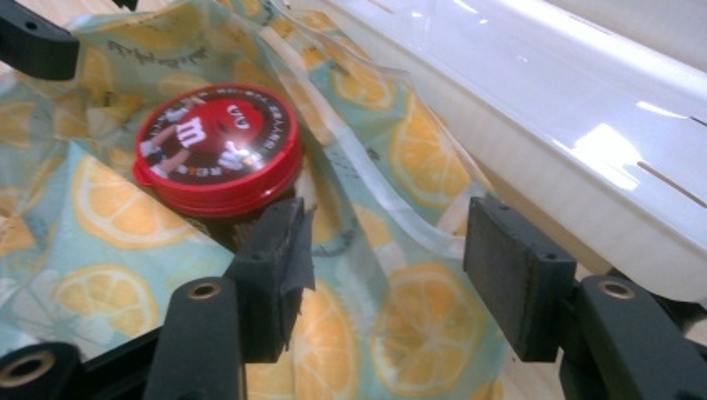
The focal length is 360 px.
How far off is the surface at column 339, row 365 from whoever took this picture? (Unit: meters) Just the number.
0.127
How far off is the surface at column 579, row 35 from whoever took this picture? (Unit: meters) Just the number.
0.273
How far off is the surface at column 260, row 79 from whoever took this picture? (Unit: meters) Just the number.
0.185
How far off is the surface at column 77, row 275 from whoever took this picture? (Unit: meters) Just the number.
0.122
How far off is the surface at column 569, row 374 from whoever took this picture? (Unit: meters) Just the number.
0.067
How far off is the surface at column 57, row 167 from whoever took this picture? (Unit: meters) Just the number.
0.188
Is the surface at column 179, row 20 less than 0.3 meters away from where the picture was taken?
Yes
How far apart, point to point, are the surface at column 339, row 365 and the surface at column 579, row 35? (Unit: meters) Just the number.
0.293
